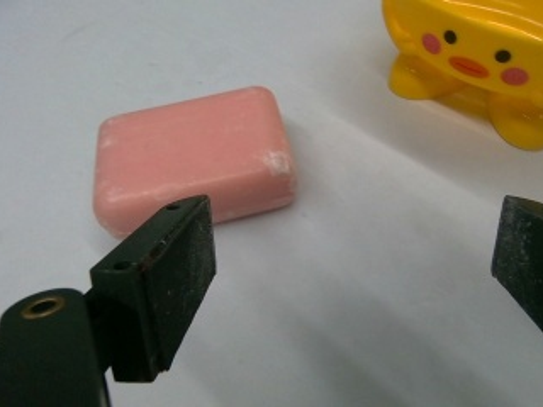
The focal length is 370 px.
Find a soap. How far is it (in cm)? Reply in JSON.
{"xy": [189, 156], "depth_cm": 14.1}
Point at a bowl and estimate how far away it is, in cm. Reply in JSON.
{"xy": [540, 51], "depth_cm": 12.8}
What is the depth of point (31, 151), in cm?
18.4
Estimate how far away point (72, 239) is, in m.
0.16
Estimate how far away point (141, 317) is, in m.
0.06
